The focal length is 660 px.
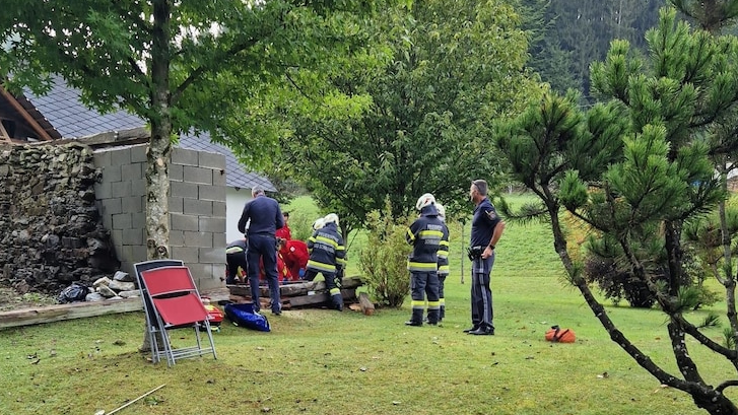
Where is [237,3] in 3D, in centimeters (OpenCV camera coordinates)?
(-130, -201, 644)

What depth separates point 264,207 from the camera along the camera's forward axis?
33.3 feet

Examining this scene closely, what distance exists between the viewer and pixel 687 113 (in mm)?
3984

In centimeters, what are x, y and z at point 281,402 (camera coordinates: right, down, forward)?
(-70, 157, 529)

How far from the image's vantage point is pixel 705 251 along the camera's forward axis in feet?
15.8

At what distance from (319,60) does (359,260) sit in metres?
6.75

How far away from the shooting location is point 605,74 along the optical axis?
169 inches

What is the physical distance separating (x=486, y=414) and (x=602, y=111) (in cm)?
248

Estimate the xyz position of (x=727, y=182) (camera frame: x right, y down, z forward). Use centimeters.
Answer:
(239, -17, 439)

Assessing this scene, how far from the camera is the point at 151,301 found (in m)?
6.26

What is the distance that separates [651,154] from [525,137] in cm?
88

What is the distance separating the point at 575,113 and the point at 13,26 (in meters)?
4.70

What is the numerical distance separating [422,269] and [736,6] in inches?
245

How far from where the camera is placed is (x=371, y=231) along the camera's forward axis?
13.2m

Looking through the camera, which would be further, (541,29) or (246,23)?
(541,29)

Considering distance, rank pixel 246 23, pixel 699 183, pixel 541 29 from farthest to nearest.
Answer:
pixel 541 29 > pixel 246 23 > pixel 699 183

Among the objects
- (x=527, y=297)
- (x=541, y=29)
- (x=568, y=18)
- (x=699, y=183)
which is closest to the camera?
(x=699, y=183)

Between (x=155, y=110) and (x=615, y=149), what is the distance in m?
4.20

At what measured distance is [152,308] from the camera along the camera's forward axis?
6.32 metres

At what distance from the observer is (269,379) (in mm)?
5804

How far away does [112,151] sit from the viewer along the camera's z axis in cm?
1117

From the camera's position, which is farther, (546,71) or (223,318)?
(546,71)

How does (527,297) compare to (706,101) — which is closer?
(706,101)
